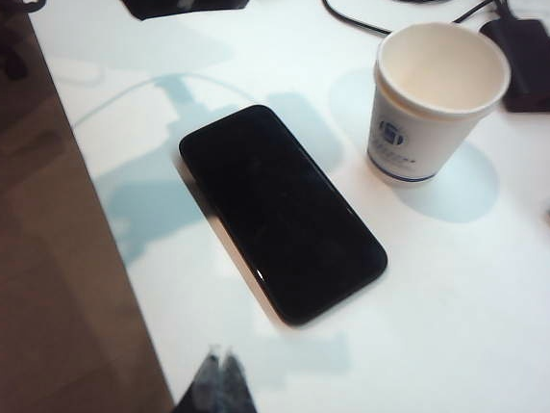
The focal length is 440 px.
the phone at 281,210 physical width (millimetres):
88
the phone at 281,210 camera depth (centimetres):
30
